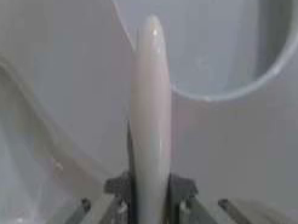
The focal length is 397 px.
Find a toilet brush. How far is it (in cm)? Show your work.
Position in the image: (150, 92)
Endpoints: (128, 125), (171, 125)
Size in pixels = 171 - 128 = 43 px
Actual size ≈ 2.0 cm
Depth = focal length * actual size / size in pixels = 397 * 2.0 / 43 = 18.5 cm
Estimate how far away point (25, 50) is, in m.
0.279
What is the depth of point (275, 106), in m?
0.346
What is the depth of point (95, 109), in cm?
29.4
